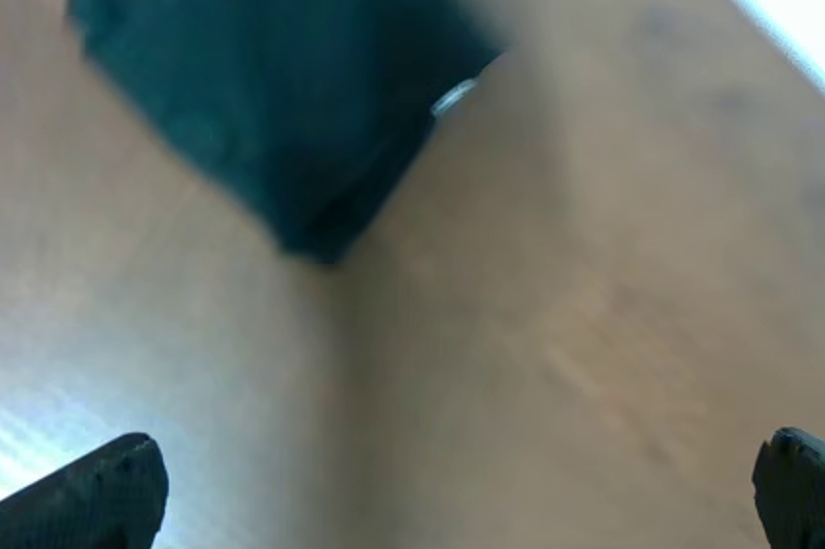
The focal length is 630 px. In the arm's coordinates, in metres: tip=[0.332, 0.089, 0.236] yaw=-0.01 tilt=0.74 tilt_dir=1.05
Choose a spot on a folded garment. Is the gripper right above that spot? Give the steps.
Folded garment: pixel (294, 94)
Where the gripper would land: (258, 387)
Error right in the picture ≈ 0.005 m
Error up in the picture ≈ 0.145 m
Picture right, in the arm's axes = (cos(yaw), sin(yaw)) = (cos(-0.01), sin(-0.01)) = (1.000, -0.010)
Picture up, in the arm's axes = (-sin(yaw), cos(yaw)) = (0.010, 1.000)
Move = error right × picture right + error up × picture up = 0.005 × (1.000, -0.010) + 0.145 × (0.010, 1.000) = (0.006, 0.145) m
New position = tip + move = (0.332, 0.089) + (0.006, 0.145) = (0.338, 0.234) m
Distance to move = √(0.006² + 0.145²) = 0.145 m
Lined up (within 0.02 m)? 0.145 ≥ 0.02, so no
